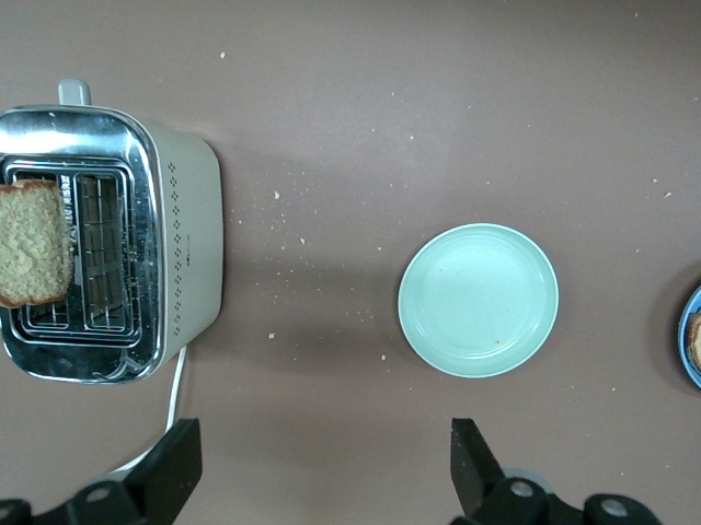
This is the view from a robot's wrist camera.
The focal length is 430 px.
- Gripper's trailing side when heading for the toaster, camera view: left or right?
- Right.
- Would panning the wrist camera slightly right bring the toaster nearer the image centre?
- No.
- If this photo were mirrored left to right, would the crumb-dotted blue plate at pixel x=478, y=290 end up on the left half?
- Yes.
